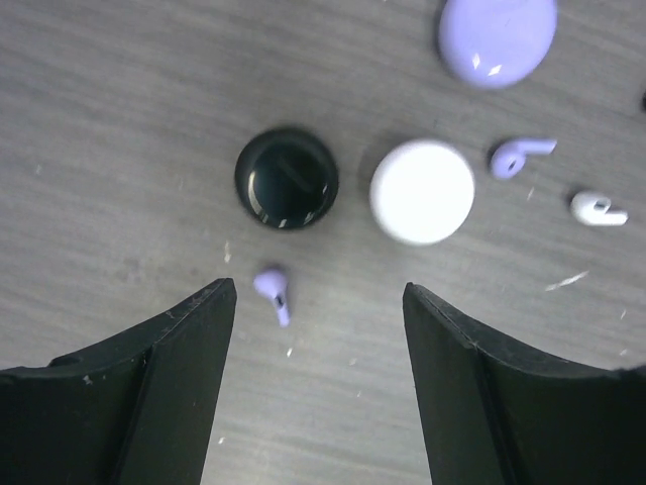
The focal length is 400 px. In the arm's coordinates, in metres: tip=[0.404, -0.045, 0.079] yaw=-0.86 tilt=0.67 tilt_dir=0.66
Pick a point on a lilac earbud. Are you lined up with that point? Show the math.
Lilac earbud: pixel (508, 161)
Spot straight below the gripper: (313, 252)
Offset right in the image ≈ 0.092 m
Offset up in the image ≈ 0.049 m
Image right, in the arm's axes = (cos(yaw), sin(yaw)) = (cos(-0.86), sin(-0.86)) = (0.652, -0.758)
Image up, in the arm's axes = (-sin(yaw), cos(yaw)) = (0.758, 0.652)
Move = offset right · image right + offset up · image up = 0.092 · (0.652, -0.758) + 0.049 · (0.758, 0.652) = (0.097, -0.038) m
New position = tip + move = (0.404, -0.045) + (0.097, -0.038) = (0.501, -0.083) m
Distance to move = √(0.097² + (-0.038)²) = 0.104 m
Lined up (within 0.02 m)? 0.104 ≥ 0.02, so no
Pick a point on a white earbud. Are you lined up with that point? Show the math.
White earbud: pixel (590, 207)
Spot straight below the gripper: (313, 252)
Offset right in the image ≈ 0.140 m
Offset up in the image ≈ 0.026 m
Image right, in the arm's axes = (cos(yaw), sin(yaw)) = (cos(-0.86), sin(-0.86)) = (0.652, -0.758)
Image up, in the arm's axes = (-sin(yaw), cos(yaw)) = (0.758, 0.652)
Move = offset right · image right + offset up · image up = 0.140 · (0.652, -0.758) + 0.026 · (0.758, 0.652) = (0.111, -0.089) m
New position = tip + move = (0.404, -0.045) + (0.111, -0.089) = (0.515, -0.134) m
Distance to move = √(0.111² + (-0.089)²) = 0.142 m
Lined up (within 0.02 m)? 0.142 ≥ 0.02, so no
